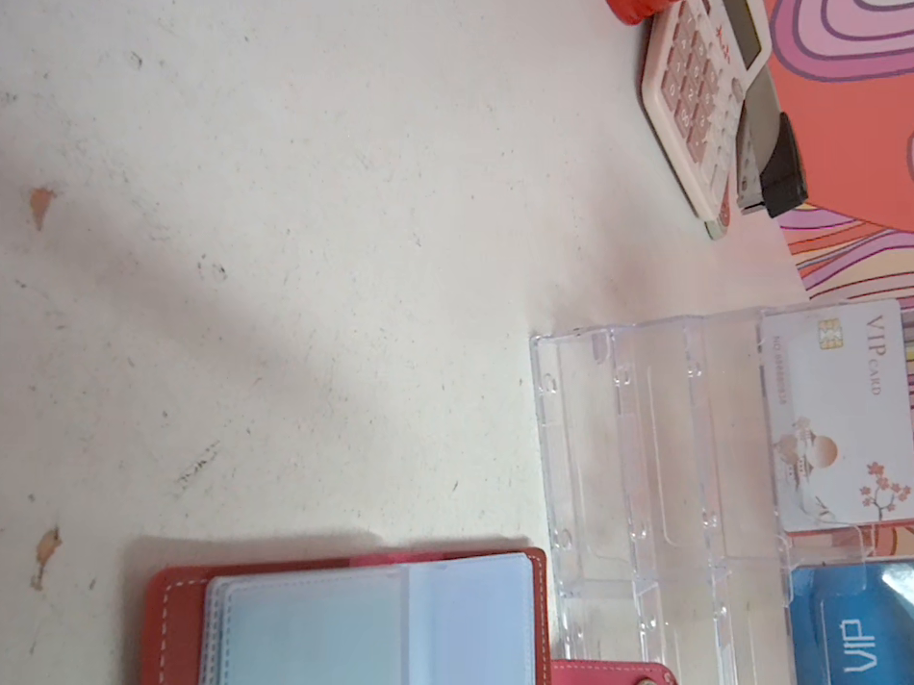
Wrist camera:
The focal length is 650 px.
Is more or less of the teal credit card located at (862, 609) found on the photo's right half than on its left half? More.
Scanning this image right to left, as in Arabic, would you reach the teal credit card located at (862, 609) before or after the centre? Before.
